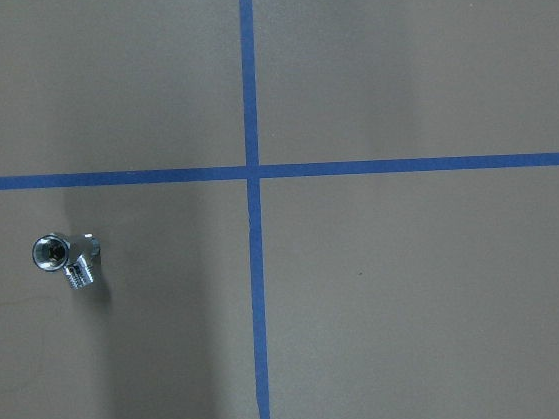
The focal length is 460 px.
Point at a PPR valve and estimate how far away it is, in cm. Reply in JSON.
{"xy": [57, 251], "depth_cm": 31.8}
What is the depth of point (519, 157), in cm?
36.9
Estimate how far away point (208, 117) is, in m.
0.359
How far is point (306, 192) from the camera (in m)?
0.364
